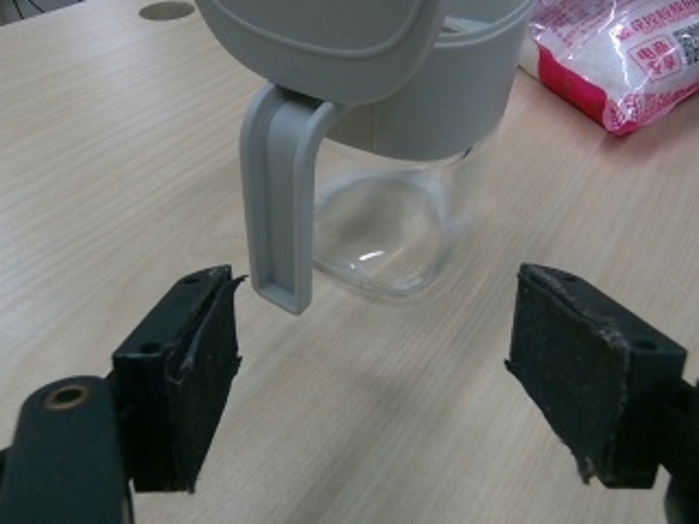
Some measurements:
Q: is the surface at (64, 44) closer than 200 mm to the camera
A: No
Q: From the camera's viewpoint, is the surface at (265, 44) closer in than the surface at (588, 31)?
A: Yes
Q: distance camera the surface at (298, 400)
Use millimeters. Reply in plain English.
A: The surface at (298, 400) sits about 164 mm away.
Q: What's the depth to the surface at (140, 348), in millimeters? Reply in plain English.
A: That's 69 mm.
Q: I want to know how far the surface at (575, 27) is from the camera. Use millimeters. Reply in plain English.
A: About 296 mm.
Q: How far from the camera would you say the surface at (79, 60) is, in millimeters? Reply in plain English.
A: About 352 mm.
